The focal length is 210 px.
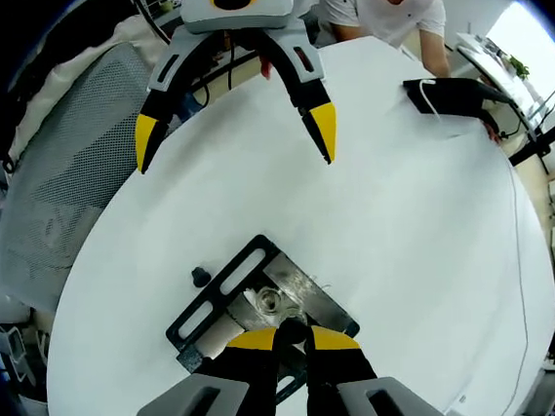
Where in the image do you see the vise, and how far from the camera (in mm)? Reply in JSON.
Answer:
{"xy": [222, 293], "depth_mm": 179}

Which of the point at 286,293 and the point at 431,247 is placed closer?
the point at 286,293

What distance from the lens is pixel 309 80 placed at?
13.4 centimetres

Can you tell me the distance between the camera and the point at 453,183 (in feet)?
0.70

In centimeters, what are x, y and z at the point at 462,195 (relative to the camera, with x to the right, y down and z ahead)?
(26.4, -2.8, 20.9)

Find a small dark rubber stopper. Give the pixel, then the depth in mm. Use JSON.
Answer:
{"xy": [294, 330], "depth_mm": 108}

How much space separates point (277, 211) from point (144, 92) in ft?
0.76

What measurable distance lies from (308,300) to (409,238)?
139 mm

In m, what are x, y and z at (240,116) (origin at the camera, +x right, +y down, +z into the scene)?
(-0.048, -0.117, 0.243)

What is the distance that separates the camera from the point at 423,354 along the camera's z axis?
150 mm

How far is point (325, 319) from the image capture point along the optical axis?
0.13 meters

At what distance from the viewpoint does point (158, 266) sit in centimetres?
18.8

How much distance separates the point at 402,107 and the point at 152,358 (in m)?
0.48

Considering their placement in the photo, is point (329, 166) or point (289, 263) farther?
point (329, 166)

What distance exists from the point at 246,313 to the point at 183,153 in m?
0.19

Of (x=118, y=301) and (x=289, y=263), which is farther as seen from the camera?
(x=118, y=301)

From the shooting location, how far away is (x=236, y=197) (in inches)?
8.23

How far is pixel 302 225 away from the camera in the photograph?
0.653 feet

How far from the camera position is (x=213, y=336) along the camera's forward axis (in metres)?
0.15

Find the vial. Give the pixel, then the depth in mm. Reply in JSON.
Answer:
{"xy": [271, 301], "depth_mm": 135}
